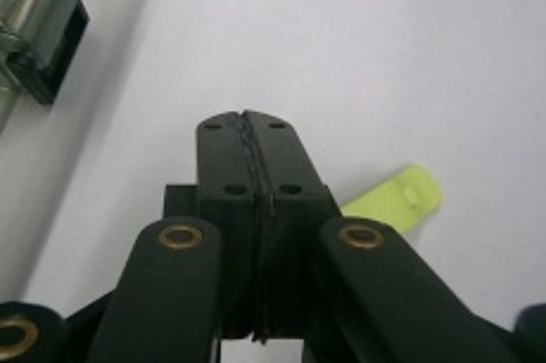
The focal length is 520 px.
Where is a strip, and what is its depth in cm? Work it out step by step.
Position in the image: (395, 198)
Edge pixels: (381, 184), (409, 230)
Size in pixels = √((409 − 381)² + (230 − 184)²) = 54 px
Physical size ≈ 1.3 cm
Depth = focal length × physical size / size in pixels = 520 × 1.3 / 54 = 12.5 cm
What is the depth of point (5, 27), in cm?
10.8
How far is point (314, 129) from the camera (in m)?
0.143
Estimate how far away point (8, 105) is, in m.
0.137
